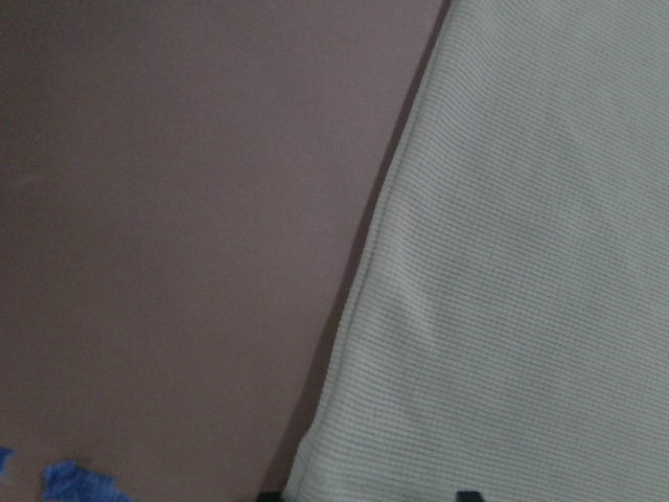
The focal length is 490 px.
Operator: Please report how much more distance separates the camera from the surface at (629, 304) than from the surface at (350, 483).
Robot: 3.9 centimetres
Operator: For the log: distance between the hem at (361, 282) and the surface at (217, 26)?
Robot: 9.8 centimetres
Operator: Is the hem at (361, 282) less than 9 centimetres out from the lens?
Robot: no
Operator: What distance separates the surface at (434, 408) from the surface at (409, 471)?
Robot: 2.4 centimetres
